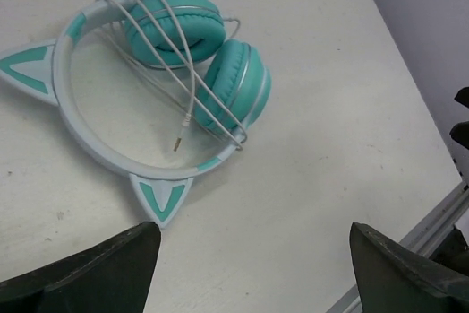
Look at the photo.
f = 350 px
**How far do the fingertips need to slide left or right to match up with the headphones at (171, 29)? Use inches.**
left 2.9 in

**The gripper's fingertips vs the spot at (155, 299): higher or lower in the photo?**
higher

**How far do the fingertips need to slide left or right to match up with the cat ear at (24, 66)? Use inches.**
left 6.8 in

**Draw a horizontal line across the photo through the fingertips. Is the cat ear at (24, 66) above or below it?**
above

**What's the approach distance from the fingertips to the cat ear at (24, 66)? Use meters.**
approx. 0.150 m

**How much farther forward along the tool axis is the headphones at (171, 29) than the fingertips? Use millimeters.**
approx. 206 mm

